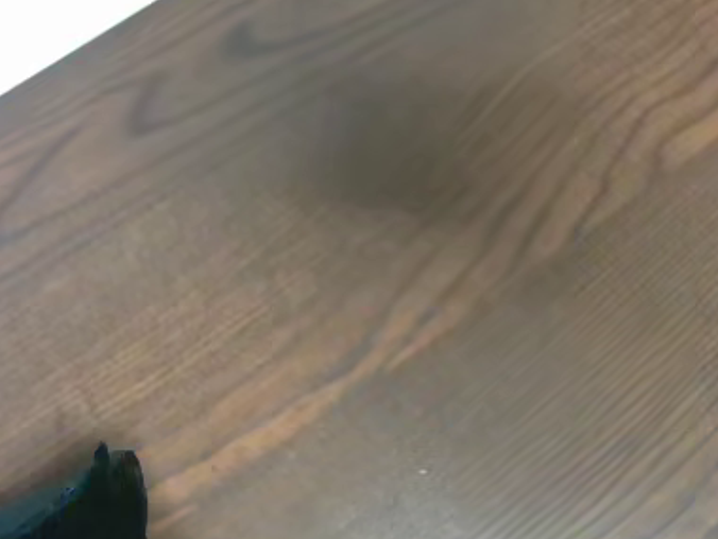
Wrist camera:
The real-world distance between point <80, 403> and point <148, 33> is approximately twenty-eight centimetres.
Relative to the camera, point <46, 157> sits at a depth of forty-eight centimetres.
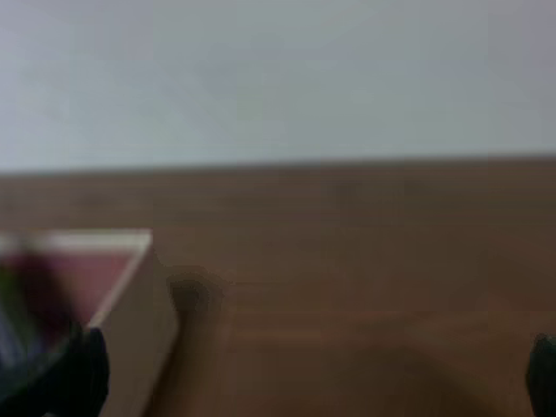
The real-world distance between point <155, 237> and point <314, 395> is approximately twenty-seven centimetres.
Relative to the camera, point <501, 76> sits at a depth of fifty-two centimetres.
